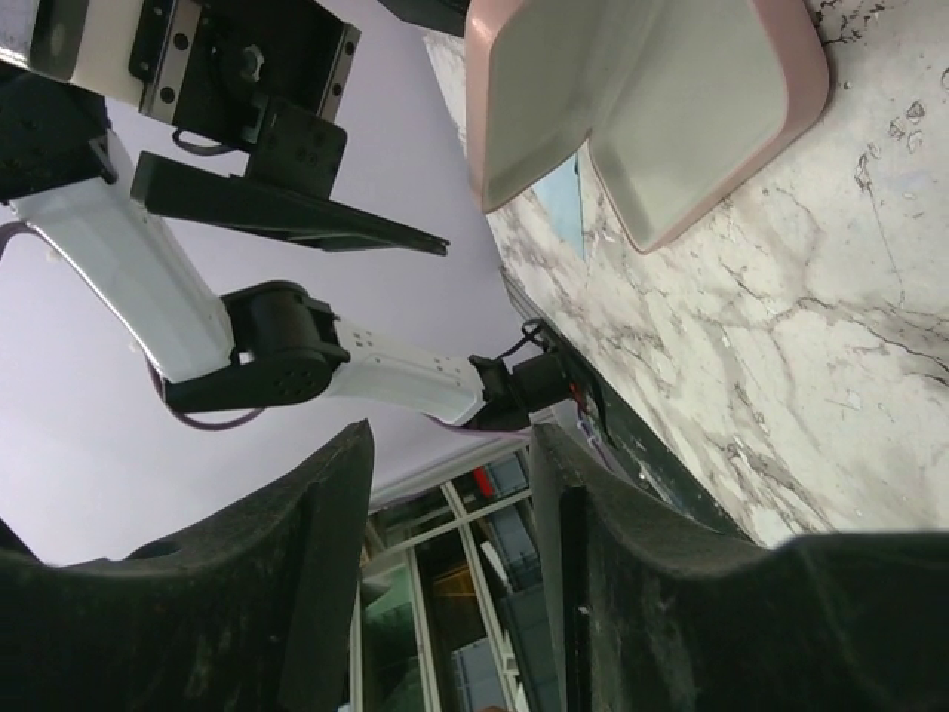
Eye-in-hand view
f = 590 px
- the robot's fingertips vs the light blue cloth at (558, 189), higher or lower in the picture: lower
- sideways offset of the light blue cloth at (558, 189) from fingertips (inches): right: 3
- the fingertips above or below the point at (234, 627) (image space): above
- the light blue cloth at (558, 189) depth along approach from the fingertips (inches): 12
